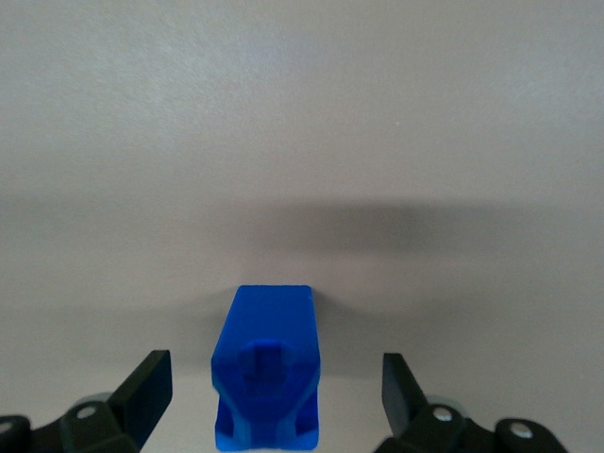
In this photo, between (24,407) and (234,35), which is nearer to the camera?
(234,35)

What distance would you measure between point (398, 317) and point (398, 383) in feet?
0.402

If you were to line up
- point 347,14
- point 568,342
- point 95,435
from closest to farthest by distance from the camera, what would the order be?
point 95,435, point 347,14, point 568,342

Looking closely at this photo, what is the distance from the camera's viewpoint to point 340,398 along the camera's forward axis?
0.797ft

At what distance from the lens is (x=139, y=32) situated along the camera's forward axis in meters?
0.192

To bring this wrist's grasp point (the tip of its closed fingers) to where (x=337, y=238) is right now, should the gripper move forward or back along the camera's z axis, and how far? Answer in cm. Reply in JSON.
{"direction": "forward", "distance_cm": 6.4}

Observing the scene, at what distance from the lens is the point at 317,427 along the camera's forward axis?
0.508 ft

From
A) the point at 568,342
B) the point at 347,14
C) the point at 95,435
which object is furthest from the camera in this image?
the point at 568,342

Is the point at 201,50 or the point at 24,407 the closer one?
the point at 201,50

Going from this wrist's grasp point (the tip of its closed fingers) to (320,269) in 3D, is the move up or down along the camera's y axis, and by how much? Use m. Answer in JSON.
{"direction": "up", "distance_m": 0.027}

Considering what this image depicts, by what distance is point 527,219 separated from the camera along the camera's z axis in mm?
219

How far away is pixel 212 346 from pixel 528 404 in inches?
8.55

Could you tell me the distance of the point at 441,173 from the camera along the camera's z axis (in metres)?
0.212

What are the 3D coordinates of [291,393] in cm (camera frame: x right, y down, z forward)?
(-0.6, 6.6, 14.3)

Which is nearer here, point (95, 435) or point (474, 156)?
point (95, 435)

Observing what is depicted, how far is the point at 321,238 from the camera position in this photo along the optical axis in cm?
21.9

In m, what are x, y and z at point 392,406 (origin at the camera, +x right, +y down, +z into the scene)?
(0.029, 0.060, 0.121)

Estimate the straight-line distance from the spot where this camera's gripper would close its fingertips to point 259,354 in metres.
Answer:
0.011

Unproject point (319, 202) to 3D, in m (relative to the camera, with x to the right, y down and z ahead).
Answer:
(0.008, -0.014, 0.214)

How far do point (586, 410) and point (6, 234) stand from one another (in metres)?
0.392

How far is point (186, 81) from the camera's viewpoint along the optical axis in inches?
7.80

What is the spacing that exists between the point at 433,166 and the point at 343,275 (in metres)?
0.083

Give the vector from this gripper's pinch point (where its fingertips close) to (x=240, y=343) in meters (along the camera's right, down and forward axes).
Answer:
(-0.019, -0.003, 0.003)

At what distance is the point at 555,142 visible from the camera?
20.9 centimetres

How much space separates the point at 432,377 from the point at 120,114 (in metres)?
0.252

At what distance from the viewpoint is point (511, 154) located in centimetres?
21.0
